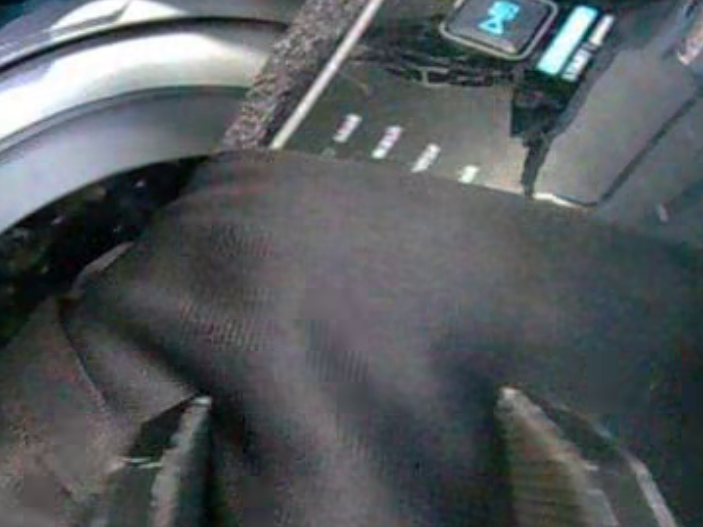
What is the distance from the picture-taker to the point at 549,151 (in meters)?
0.16

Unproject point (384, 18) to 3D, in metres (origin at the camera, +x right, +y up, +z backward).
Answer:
(0.007, 0.053, -0.177)

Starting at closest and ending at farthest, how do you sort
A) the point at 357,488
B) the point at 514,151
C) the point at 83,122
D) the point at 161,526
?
the point at 161,526
the point at 357,488
the point at 514,151
the point at 83,122

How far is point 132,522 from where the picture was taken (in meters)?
0.08

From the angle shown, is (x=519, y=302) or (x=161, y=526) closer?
(x=161, y=526)

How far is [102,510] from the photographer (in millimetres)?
81

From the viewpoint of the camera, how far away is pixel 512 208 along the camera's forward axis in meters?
0.13

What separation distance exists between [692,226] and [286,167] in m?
0.08

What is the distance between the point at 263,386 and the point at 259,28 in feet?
1.12

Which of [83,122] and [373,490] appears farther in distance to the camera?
[83,122]

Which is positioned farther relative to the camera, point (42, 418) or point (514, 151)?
point (514, 151)

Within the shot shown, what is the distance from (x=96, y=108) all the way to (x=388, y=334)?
38.9 cm

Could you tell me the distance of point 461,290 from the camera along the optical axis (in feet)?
0.39

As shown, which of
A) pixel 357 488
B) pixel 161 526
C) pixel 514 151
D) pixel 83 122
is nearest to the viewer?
pixel 161 526

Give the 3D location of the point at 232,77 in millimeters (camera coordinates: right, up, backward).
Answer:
(-65, 100, -430)

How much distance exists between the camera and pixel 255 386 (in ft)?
0.35

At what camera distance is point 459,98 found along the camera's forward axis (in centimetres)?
16.4

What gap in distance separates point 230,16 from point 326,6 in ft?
0.82

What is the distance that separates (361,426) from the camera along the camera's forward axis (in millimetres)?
106

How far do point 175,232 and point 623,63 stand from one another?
0.322ft

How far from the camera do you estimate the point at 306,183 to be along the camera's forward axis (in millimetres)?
131

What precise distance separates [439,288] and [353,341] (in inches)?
0.63

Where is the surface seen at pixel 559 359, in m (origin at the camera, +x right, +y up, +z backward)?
(0.029, -0.014, -0.117)
